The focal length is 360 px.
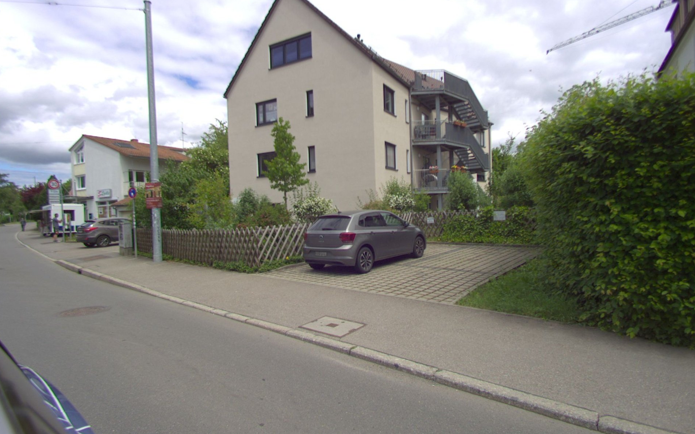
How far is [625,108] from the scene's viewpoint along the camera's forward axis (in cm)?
394

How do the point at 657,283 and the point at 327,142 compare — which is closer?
the point at 657,283

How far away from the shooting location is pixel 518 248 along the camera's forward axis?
11.2m

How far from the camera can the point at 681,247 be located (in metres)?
3.65

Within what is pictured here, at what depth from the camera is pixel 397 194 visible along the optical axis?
14.8 m

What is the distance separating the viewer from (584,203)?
448 cm

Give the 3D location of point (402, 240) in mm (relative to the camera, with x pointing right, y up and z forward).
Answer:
(1421, -588, 9531)

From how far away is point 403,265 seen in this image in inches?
365

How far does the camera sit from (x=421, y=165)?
2282 cm

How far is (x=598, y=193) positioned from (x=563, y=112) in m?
1.22

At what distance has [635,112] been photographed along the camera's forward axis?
3.82 meters

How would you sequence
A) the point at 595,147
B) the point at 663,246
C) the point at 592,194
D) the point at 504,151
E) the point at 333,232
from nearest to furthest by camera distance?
1. the point at 663,246
2. the point at 595,147
3. the point at 592,194
4. the point at 333,232
5. the point at 504,151

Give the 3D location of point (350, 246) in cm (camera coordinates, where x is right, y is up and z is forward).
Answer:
(6, -64, 812)

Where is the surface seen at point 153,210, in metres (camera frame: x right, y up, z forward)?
(-7.39, 0.24, 13.76)

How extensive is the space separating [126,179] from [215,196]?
29.0 meters

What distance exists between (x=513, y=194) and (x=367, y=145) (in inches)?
275

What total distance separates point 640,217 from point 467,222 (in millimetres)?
9243

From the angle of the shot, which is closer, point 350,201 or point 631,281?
point 631,281

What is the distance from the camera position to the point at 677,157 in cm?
358

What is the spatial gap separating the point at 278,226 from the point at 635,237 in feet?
26.8

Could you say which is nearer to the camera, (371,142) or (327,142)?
(371,142)

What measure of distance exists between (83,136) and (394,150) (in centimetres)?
3611

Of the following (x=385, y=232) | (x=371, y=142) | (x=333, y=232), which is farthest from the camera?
(x=371, y=142)
